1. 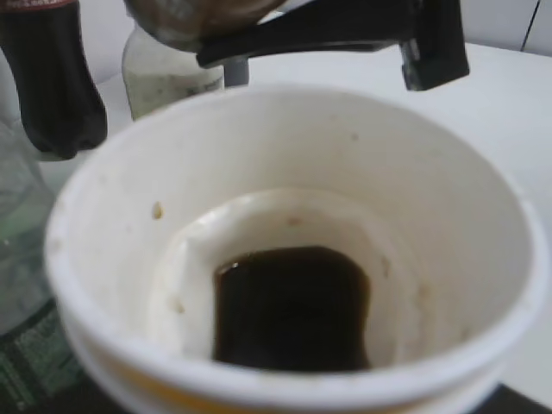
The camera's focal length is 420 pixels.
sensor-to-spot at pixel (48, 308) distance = 14 cm
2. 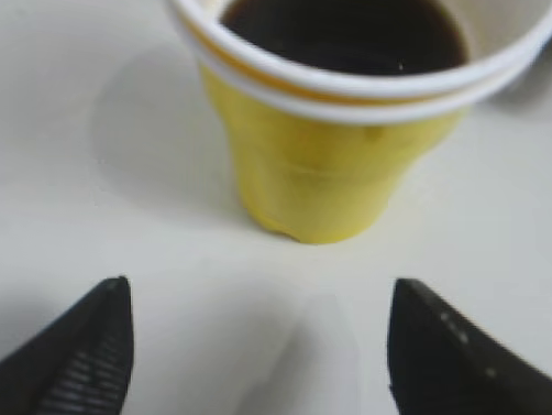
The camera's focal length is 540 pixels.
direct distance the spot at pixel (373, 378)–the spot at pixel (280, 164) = 6 cm
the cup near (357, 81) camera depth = 8 cm
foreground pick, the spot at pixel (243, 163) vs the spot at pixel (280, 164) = The spot at pixel (280, 164)
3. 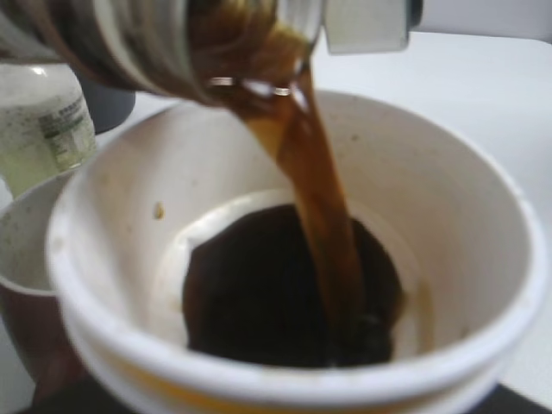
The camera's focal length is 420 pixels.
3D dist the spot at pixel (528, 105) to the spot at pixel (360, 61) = 18 cm
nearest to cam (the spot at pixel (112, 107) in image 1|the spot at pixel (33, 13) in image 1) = The spot at pixel (33, 13) in image 1
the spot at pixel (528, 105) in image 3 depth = 40 cm
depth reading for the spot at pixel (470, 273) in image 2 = 15 cm
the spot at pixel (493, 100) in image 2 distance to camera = 18 cm
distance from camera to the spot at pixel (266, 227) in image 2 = 15 cm
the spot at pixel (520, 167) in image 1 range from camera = 33 cm
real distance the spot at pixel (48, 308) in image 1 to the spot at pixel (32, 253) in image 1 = 2 cm
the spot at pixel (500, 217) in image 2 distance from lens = 16 cm
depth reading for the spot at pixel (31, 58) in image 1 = 29 cm
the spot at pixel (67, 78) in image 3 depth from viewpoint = 23 cm
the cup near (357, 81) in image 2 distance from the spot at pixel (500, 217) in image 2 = 9 cm
